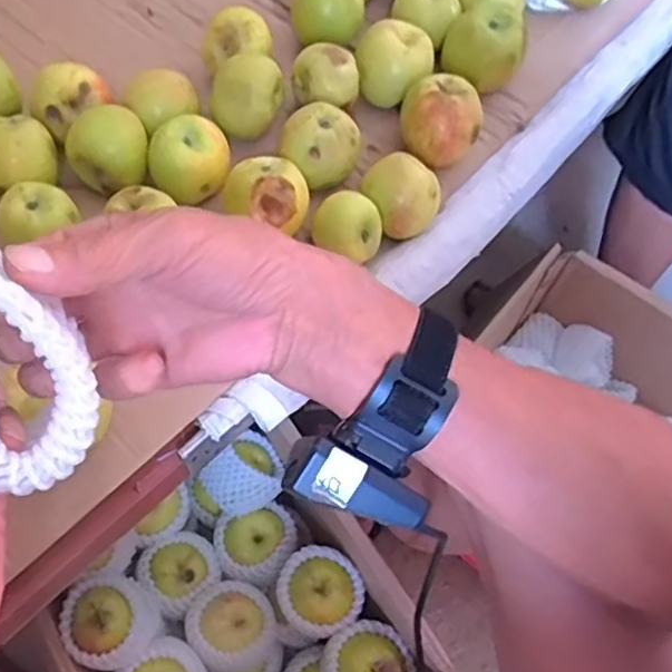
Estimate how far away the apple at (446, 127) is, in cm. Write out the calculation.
Edges: (441, 72), (441, 170)
Physical size ~ 7.5 cm
Size in pixels = 170 - 72 = 98 px
Focal length ~ 680 px
Distance = focal length * physical size / size in pixels = 680 * 7.5 / 98 = 52.0 cm
